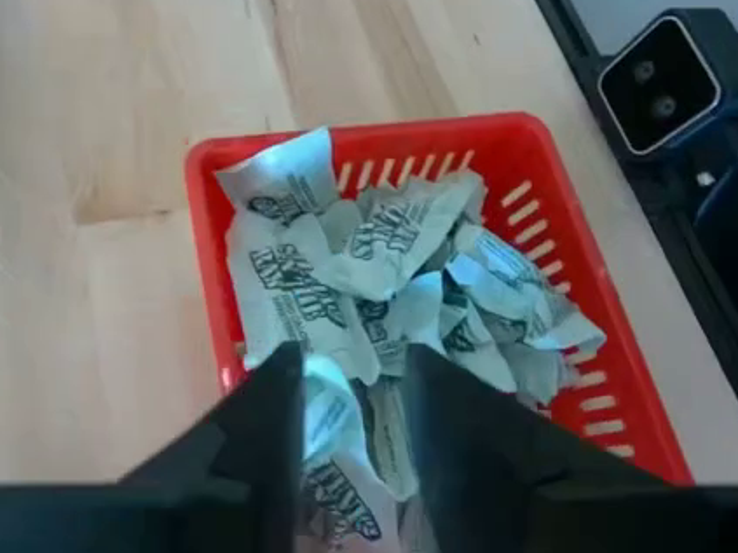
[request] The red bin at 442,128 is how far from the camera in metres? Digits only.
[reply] 0.174
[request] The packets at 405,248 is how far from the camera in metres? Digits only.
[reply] 0.159
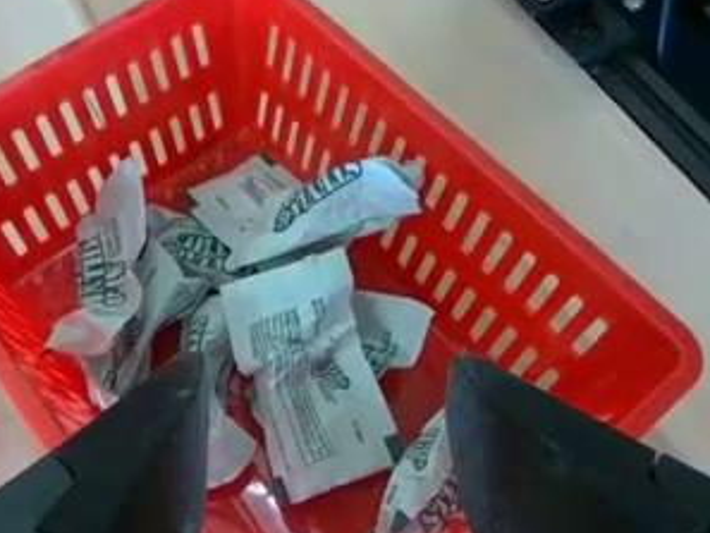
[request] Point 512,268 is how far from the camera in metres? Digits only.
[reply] 0.187
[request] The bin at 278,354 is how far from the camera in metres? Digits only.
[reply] 0.186
